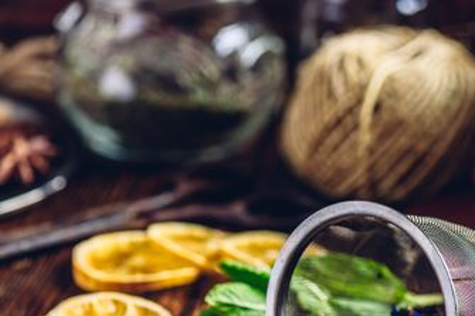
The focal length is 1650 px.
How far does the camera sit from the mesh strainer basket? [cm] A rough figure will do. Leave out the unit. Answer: 49
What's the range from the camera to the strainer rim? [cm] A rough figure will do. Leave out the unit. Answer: 46
